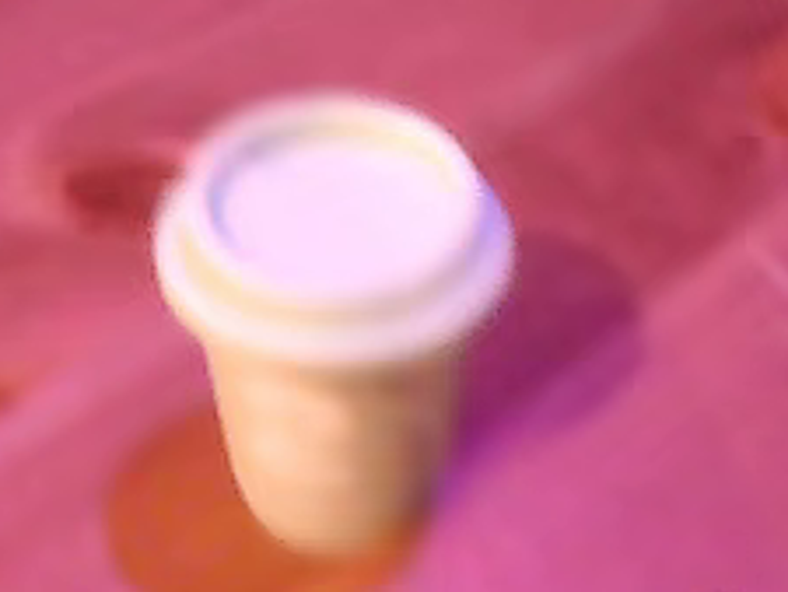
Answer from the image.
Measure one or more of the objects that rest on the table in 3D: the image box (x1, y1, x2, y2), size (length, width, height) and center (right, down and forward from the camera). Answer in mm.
- small white cup: [154, 95, 515, 553], [33, 31, 43], [-6, 7, 172] mm

